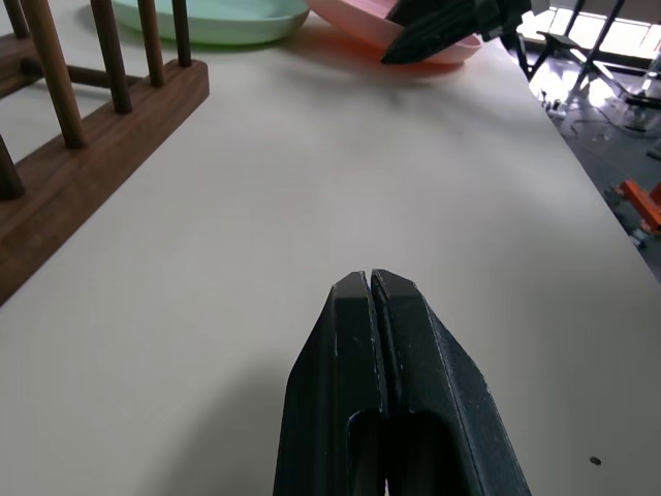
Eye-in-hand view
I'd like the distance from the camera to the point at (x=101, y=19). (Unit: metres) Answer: 0.172 metres or so.
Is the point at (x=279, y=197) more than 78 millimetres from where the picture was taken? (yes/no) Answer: yes
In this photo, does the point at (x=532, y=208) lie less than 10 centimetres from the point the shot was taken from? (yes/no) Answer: no
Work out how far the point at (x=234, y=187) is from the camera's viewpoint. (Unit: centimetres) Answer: Estimated at 19.0 centimetres.
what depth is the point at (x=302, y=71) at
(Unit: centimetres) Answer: Estimated at 31.5 centimetres.
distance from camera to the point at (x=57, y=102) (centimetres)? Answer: Somewhere near 15.7 centimetres.
